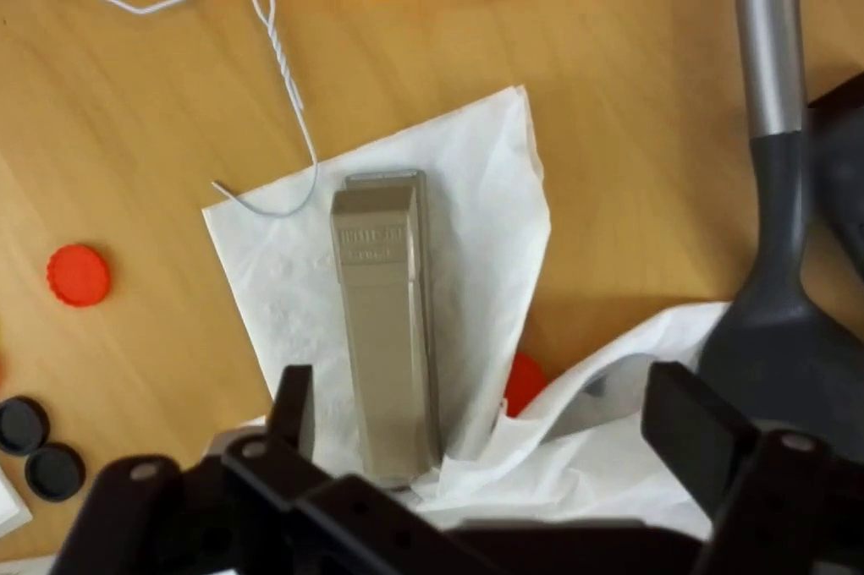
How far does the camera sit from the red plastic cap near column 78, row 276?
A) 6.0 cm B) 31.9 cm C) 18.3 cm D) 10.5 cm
B)
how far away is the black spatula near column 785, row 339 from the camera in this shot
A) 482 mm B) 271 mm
B)
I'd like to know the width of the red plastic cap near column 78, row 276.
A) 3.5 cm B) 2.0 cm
A)
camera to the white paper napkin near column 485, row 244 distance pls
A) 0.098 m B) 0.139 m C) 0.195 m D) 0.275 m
D)
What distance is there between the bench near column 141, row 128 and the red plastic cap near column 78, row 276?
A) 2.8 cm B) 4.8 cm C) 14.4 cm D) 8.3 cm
D)
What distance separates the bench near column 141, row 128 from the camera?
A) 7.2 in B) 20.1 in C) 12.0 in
C)
